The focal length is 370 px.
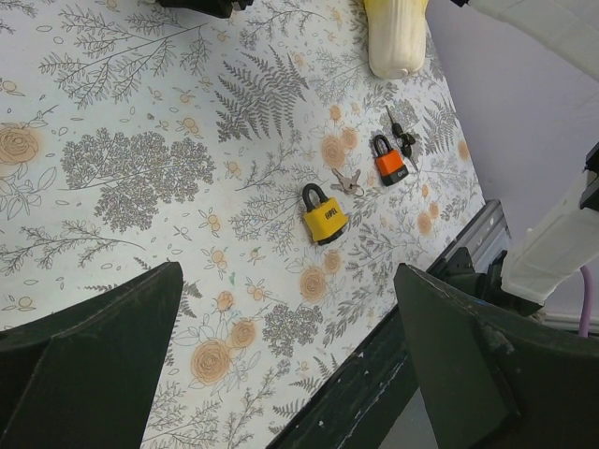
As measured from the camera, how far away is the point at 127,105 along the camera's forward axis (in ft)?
1.05

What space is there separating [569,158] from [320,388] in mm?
608

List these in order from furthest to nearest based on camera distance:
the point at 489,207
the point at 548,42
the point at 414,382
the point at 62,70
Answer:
1. the point at 489,207
2. the point at 414,382
3. the point at 62,70
4. the point at 548,42

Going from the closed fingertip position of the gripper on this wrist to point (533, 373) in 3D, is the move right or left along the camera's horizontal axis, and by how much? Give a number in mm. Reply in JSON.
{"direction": "right", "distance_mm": 45}

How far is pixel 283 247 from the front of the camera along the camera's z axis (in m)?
0.41

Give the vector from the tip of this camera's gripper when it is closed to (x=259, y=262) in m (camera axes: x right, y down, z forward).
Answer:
(-0.033, 0.018, 0.239)

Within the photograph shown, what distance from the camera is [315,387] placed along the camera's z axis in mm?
419

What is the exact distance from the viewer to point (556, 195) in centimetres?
70.0

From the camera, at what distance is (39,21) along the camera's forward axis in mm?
283

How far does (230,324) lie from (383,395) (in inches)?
10.16

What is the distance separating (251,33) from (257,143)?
0.13 metres

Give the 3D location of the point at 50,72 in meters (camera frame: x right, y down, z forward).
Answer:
(-0.190, -0.122, 0.284)

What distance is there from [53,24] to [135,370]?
0.31 m

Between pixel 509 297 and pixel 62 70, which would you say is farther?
pixel 509 297

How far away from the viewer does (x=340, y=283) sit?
1.513 ft

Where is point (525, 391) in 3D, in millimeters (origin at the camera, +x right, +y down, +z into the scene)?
(44, 31, 68)

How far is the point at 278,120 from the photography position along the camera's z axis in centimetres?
42.4

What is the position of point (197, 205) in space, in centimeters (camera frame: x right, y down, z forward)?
(-9.1, -2.2, 35.1)

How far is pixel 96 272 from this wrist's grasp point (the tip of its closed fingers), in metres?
0.21

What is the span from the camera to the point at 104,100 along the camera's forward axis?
30.8 centimetres

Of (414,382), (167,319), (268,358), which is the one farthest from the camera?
(414,382)

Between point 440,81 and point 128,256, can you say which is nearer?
point 128,256

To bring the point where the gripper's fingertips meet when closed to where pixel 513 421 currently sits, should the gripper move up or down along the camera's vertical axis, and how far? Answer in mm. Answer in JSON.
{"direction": "down", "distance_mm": 20}

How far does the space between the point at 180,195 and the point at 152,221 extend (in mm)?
36

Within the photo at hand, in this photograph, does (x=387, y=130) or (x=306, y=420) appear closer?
(x=306, y=420)

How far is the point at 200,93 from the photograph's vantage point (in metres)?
0.36

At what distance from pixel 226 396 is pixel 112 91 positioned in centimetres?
29.6
